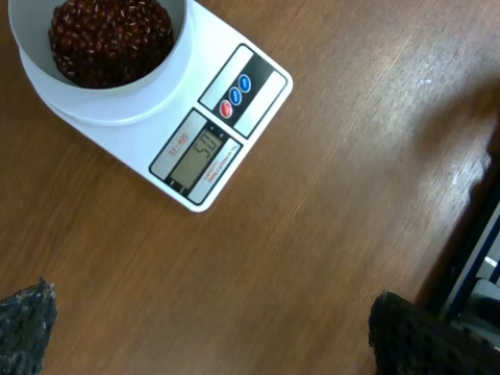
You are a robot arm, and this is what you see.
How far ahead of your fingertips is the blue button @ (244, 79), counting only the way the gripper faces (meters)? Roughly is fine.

0.24 meters.

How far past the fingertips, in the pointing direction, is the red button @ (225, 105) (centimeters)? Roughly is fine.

23 centimeters.

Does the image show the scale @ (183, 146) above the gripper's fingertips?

Yes.

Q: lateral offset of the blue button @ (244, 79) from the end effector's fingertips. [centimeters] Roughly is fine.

Right 2 centimeters.

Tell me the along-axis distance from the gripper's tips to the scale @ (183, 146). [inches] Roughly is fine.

8 inches.

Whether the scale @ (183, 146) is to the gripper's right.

No.

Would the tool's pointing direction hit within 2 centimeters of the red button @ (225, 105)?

Yes.

